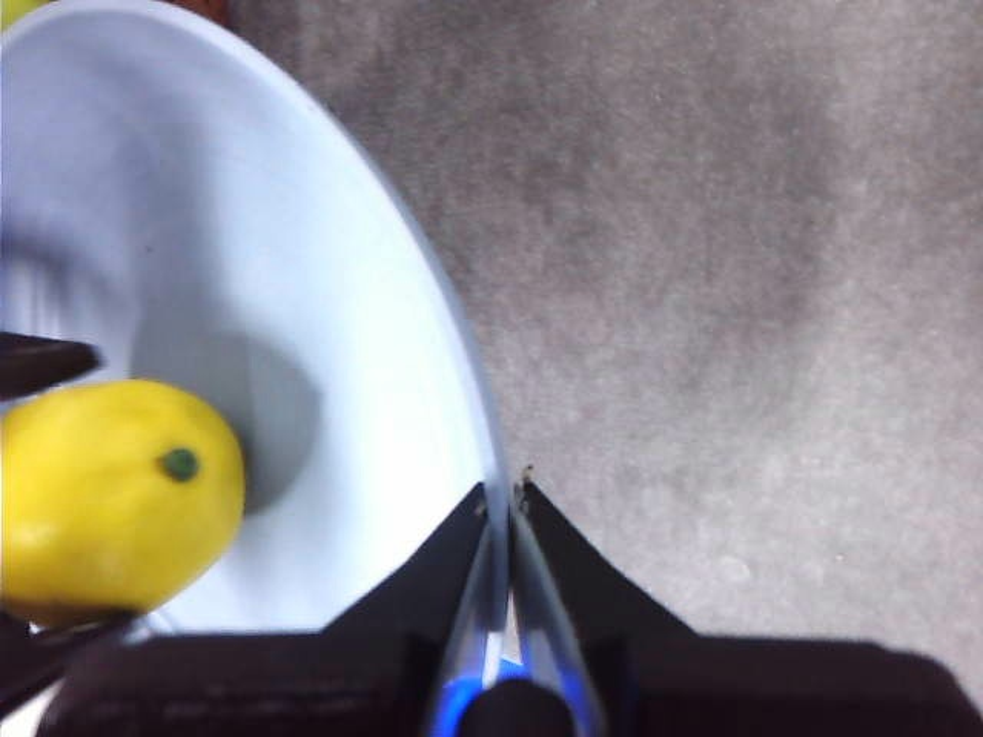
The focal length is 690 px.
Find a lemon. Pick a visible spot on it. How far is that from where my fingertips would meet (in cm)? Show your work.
Where the fingertips would meet: pixel (509, 532), depth ≈ 12.3 cm
Lemon: pixel (108, 492), depth ≈ 16.4 cm
Forward = object depth − fingertip depth = 16.4 − 12.3 = 4.1 cm
Right of the fingertips ≈ -9.4 cm
Down from the fingertips ≈ 0.0 cm
Total distance = √(forward² + right² + down²) = √(4.1² + (-9.4)² + 0.0²) = 10.3 cm
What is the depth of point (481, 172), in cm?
24.2
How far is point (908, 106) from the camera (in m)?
0.174
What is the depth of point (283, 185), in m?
0.154
